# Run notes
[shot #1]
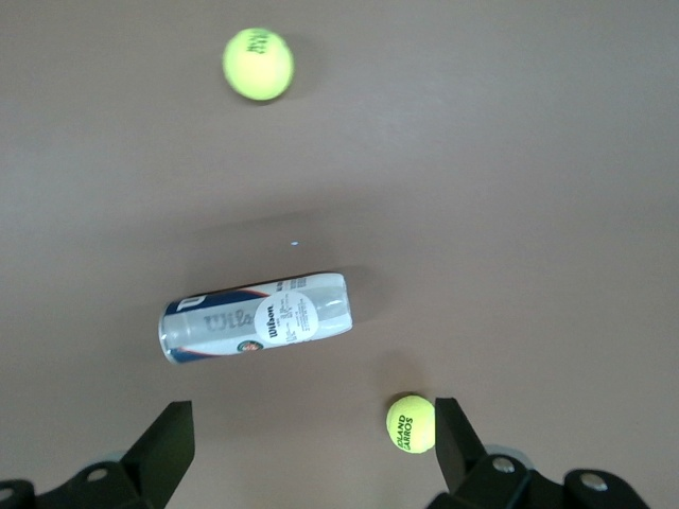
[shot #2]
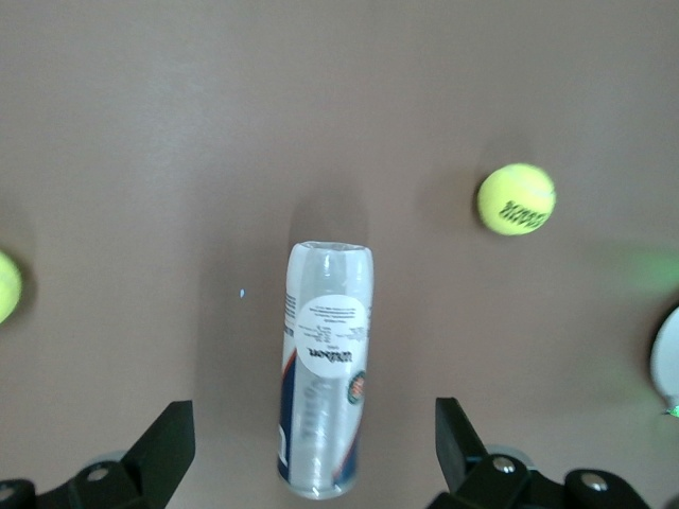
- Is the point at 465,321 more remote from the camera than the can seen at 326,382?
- Yes.
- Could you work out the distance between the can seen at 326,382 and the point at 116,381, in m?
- About 0.186 meters.
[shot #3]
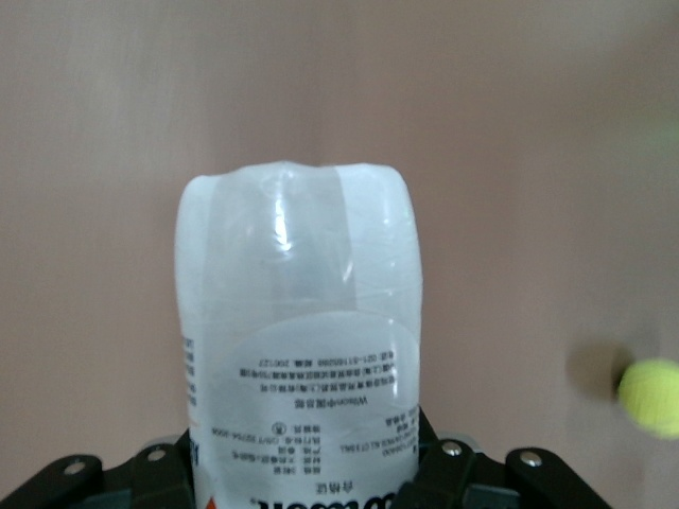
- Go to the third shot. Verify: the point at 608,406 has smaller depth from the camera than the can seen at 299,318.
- No.
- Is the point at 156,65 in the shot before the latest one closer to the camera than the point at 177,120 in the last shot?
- No.
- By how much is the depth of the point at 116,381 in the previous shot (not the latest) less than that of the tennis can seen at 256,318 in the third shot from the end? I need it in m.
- 0.096 meters.
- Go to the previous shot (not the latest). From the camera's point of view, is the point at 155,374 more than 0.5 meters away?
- No.
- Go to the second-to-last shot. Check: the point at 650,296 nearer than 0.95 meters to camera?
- Yes.
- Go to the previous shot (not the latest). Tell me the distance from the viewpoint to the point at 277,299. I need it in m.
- About 0.386 meters.
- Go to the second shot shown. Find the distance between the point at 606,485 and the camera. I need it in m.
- About 0.093 meters.
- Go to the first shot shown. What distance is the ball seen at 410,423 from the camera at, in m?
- About 0.502 meters.
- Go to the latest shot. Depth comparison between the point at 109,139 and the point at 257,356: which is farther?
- The point at 109,139.
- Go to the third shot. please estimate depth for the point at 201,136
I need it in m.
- About 0.262 meters.
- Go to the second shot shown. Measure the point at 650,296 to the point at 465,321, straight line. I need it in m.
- About 0.268 meters.
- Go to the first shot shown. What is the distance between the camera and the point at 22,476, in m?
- About 0.572 meters.
